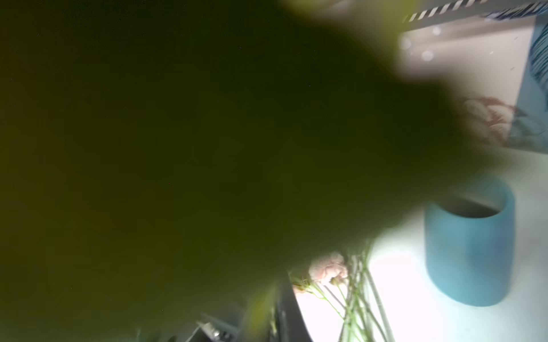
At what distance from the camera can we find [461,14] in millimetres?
246

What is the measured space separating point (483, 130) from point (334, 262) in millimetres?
456

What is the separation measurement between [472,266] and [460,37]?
0.409 m

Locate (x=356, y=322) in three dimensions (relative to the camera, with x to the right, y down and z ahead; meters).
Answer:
(0.158, 0.274, 0.364)

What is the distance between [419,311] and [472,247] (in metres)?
0.189

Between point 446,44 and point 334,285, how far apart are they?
1.778ft

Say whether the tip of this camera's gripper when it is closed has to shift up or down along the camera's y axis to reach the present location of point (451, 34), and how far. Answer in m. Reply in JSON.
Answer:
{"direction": "up", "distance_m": 0.304}

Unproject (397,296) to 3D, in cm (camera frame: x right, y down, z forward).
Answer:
(23.2, 22.5, 35.8)

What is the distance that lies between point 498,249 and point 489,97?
1.198 feet

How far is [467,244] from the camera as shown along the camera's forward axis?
0.714 ft

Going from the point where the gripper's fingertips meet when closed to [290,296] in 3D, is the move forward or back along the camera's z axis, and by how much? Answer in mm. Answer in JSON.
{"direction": "back", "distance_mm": 19}

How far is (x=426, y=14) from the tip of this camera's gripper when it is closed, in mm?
375

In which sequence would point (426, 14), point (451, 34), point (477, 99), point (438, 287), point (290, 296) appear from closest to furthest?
1. point (290, 296)
2. point (426, 14)
3. point (438, 287)
4. point (451, 34)
5. point (477, 99)

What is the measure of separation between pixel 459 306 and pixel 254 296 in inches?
16.37

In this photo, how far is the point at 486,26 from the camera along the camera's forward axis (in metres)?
0.348

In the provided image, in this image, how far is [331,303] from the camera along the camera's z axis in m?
0.406

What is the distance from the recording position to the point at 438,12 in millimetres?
258

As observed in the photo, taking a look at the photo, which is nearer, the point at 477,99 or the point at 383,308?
the point at 383,308

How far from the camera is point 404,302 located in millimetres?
348

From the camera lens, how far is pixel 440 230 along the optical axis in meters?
0.236

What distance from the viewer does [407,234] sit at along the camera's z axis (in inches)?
16.29

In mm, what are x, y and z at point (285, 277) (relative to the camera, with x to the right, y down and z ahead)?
(6, 47, 89)

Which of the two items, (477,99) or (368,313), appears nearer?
(368,313)

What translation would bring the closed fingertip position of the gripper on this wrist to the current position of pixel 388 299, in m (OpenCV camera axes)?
(0.218, 0.182, 0.268)

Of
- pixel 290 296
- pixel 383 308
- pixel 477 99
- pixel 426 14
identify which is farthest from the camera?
pixel 477 99

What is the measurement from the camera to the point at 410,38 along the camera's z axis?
448mm
